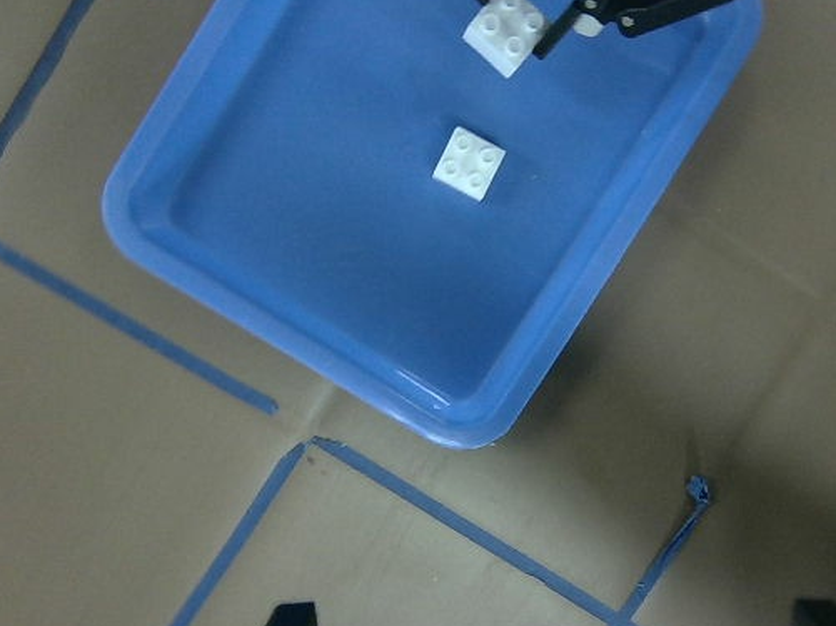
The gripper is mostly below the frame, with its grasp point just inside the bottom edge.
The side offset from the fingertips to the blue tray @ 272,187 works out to 150 millimeters left.
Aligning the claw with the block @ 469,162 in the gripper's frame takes 30 millimeters left and 127 millimeters up.
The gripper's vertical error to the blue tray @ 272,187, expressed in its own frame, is 112 millimeters up.
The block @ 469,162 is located 351 millimeters from the end effector's fingertips.
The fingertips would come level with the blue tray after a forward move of 322 millimeters.
